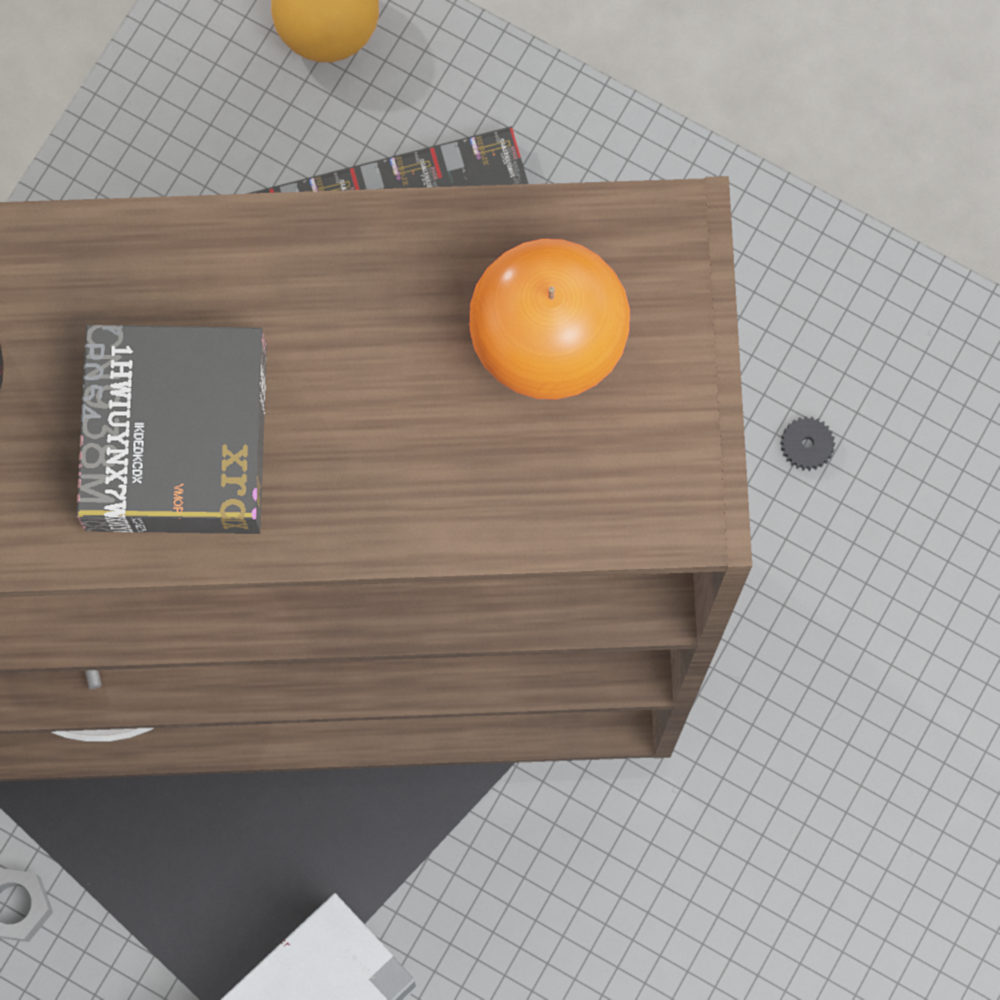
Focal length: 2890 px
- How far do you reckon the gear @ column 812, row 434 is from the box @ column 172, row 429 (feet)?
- 2.2 feet
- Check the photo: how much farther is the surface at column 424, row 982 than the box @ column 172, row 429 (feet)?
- 1.6 feet
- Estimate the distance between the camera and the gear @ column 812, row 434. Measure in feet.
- 5.8 feet
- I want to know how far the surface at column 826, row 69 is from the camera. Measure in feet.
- 8.7 feet
